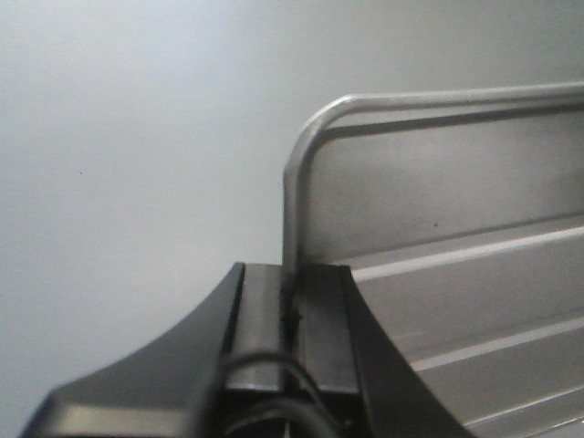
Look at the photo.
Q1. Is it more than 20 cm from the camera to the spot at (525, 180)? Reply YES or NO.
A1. NO

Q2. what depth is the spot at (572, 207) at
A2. Around 17.3 cm

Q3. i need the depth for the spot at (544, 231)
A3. Around 17.2 cm

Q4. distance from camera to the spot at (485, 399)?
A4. Around 19.2 cm

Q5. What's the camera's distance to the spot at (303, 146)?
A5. Around 12.2 cm

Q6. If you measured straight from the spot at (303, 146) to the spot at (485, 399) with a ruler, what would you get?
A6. Around 14.5 cm

